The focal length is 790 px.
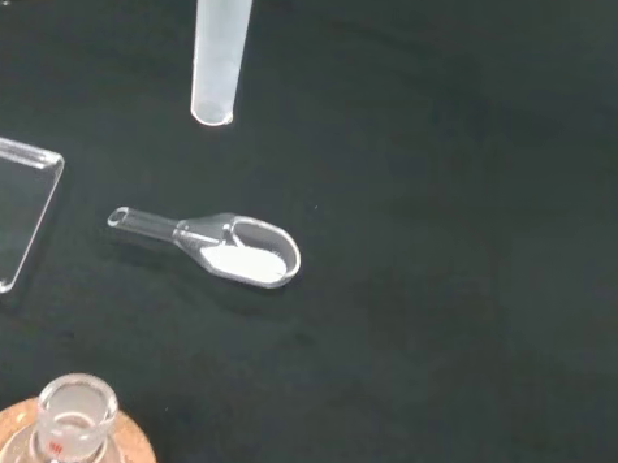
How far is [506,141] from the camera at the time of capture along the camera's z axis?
61.3 centimetres

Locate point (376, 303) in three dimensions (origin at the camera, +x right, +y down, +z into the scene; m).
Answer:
(0.040, 0.043, 0.471)

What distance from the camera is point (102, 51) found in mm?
527

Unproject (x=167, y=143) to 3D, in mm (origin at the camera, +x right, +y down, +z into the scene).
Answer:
(-87, -54, 495)

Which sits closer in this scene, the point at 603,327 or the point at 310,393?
the point at 310,393

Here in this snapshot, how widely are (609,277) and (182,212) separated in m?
0.302

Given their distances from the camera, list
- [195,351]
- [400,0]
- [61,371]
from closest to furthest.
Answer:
[61,371]
[195,351]
[400,0]

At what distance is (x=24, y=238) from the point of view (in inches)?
16.51

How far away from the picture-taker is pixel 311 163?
1.728ft

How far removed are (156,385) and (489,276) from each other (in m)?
0.233

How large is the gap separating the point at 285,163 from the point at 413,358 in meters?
0.154

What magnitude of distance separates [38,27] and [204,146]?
5.14 inches

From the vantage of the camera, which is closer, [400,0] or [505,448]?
[505,448]

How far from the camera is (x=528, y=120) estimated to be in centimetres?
64.0

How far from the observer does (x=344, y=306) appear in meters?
0.462

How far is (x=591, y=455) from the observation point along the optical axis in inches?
17.85

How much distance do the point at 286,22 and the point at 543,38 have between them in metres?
0.259

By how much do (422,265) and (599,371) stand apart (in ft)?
0.428

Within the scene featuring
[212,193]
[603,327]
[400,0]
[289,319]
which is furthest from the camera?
[400,0]

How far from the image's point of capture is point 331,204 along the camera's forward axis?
1.670 ft

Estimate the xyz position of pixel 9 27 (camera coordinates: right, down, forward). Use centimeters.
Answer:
(-18.5, -12.7, 51.2)

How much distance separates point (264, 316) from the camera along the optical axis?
1.442 feet

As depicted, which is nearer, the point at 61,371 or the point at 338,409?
the point at 61,371
